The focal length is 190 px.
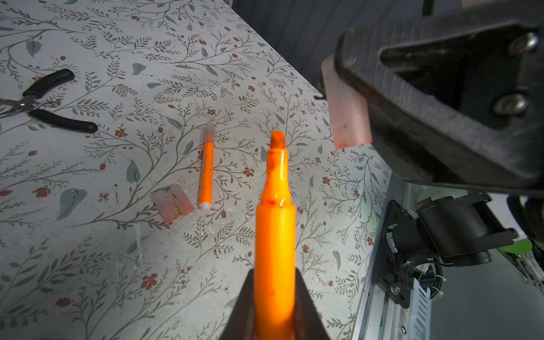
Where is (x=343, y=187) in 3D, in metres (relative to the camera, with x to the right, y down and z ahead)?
(0.146, 0.035, 0.395)

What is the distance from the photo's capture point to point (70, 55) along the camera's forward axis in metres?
0.28

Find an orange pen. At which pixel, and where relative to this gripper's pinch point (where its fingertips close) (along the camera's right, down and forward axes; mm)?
(275,220), offset (2, -35, -28)

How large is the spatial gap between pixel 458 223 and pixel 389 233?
115 millimetres

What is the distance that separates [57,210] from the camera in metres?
0.19

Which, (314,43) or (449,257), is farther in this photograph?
(314,43)

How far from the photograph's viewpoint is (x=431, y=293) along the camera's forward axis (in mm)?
356

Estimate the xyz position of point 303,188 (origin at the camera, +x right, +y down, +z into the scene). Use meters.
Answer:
(0.057, 0.032, 0.348)

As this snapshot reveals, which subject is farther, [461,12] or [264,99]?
[264,99]

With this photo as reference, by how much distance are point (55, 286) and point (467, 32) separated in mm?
315

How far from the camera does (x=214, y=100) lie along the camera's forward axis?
1.184ft

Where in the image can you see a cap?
(209, 134)

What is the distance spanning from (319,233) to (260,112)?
0.25 metres

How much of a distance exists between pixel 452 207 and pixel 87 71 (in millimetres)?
560

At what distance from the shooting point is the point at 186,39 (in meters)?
0.41

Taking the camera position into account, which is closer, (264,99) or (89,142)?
(89,142)

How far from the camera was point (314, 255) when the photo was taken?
0.29 meters

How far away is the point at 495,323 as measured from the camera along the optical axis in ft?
1.27

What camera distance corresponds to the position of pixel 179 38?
0.41 meters
